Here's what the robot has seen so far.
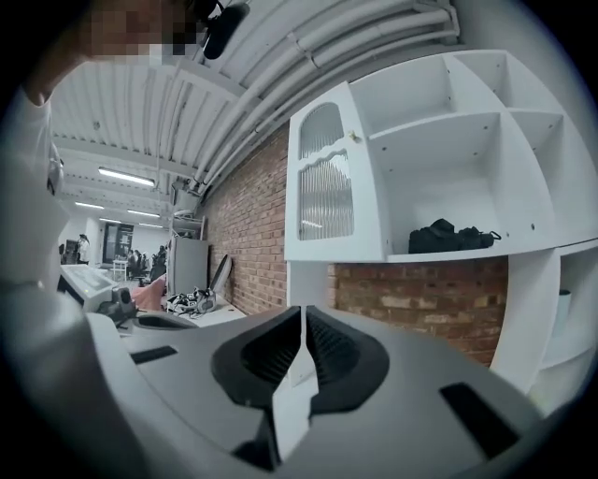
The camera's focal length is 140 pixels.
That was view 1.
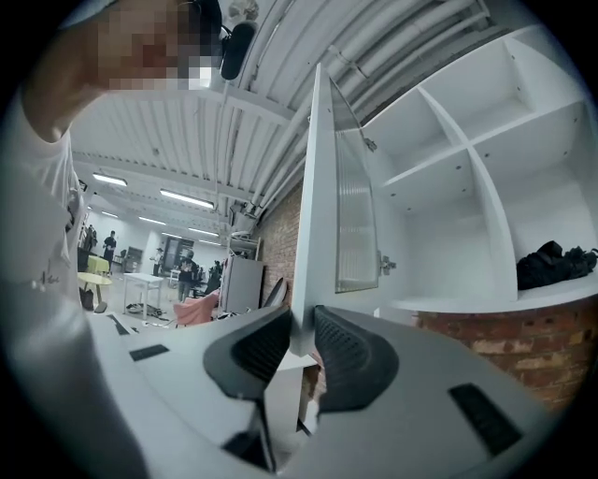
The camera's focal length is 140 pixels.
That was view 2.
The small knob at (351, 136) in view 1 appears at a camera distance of 33cm.
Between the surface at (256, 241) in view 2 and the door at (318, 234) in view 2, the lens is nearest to the door at (318, 234) in view 2.
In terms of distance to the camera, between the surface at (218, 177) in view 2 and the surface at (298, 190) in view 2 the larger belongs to the surface at (218, 177) in view 2.
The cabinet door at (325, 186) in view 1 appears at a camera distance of 39cm.
